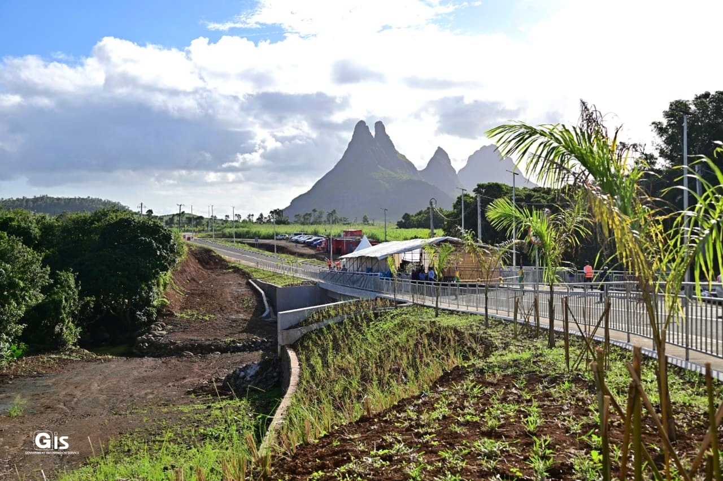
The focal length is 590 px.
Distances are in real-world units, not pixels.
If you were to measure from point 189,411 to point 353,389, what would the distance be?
17.9ft

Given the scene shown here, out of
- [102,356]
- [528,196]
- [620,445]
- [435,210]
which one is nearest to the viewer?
[620,445]

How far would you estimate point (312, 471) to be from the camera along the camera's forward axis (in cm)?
584

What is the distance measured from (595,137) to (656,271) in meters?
1.78

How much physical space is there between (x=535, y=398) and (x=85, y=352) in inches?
887

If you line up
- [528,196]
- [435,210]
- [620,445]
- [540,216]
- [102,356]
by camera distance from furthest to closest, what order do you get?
1. [435,210]
2. [528,196]
3. [102,356]
4. [540,216]
5. [620,445]

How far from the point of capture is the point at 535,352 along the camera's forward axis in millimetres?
11109

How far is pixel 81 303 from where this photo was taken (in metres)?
27.7

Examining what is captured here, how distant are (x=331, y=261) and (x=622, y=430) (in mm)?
45328

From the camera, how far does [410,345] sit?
49.2 ft

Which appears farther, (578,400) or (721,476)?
(578,400)

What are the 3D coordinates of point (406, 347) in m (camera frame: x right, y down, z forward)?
(1.15, 2.71, 14.95)

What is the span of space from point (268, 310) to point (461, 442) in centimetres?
3213

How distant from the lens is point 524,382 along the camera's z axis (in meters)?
8.54

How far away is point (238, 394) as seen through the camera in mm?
17766

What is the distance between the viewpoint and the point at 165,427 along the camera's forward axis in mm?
13758

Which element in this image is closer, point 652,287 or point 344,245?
point 652,287

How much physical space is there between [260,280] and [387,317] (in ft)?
90.4

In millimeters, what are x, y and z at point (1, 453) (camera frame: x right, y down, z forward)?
(-7591, 4496, 12492)

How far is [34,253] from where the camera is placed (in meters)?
22.9

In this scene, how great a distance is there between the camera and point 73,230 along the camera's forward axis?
111 ft

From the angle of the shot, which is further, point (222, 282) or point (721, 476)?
point (222, 282)

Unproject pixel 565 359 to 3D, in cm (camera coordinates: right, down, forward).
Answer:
(331, 193, 960)
